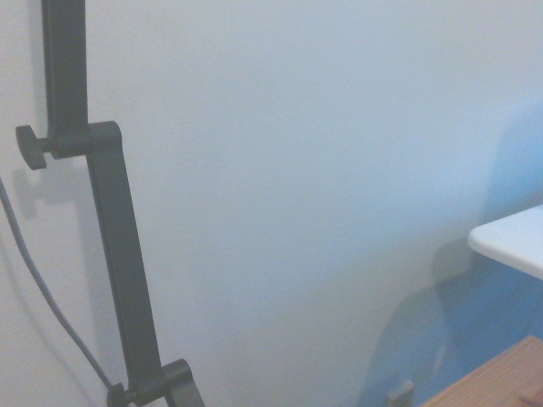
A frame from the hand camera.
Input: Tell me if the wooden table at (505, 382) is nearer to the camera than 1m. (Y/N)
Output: Y
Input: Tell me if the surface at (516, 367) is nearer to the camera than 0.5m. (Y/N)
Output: N
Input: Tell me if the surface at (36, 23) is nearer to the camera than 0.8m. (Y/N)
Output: Y
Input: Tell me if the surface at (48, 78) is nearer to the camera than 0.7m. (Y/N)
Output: Y
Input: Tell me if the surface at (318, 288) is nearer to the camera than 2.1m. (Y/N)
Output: Y
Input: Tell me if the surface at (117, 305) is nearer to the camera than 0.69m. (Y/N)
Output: Y
